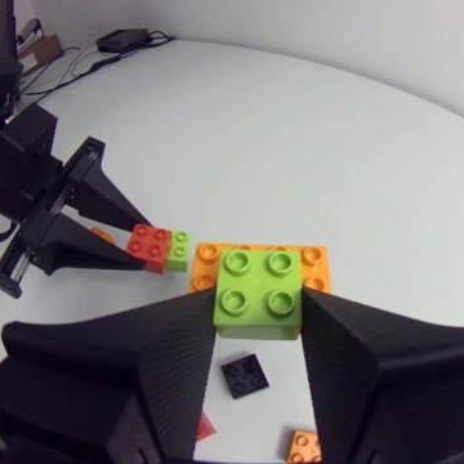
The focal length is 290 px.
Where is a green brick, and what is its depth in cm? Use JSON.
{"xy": [257, 311], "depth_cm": 10.3}
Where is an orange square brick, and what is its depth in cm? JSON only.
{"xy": [312, 253], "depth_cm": 12.2}
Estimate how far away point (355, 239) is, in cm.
31.2
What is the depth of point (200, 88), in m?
0.560
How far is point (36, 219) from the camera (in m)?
0.161
